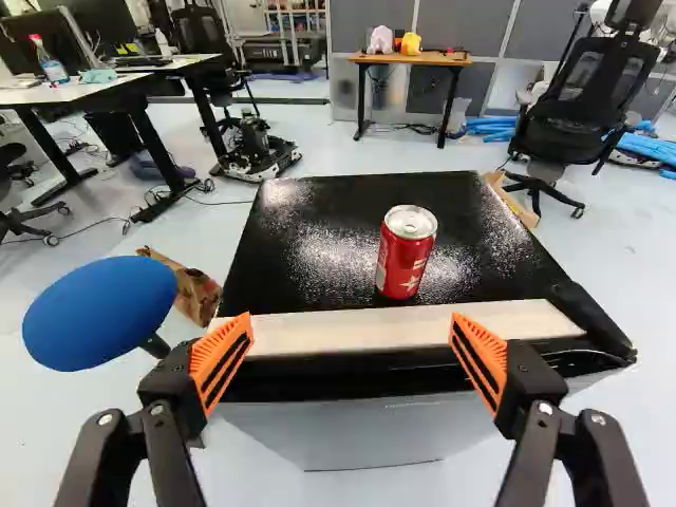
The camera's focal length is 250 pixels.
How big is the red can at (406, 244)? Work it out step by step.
Physical size: about 11.2 cm
Edges: (398, 299), (412, 205)
Size in the image = sqrt((412 - 398)^2 + (299 - 205)^2) = 95 px
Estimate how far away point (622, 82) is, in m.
1.19
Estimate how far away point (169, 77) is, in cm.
148.1
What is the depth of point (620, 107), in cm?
127.8
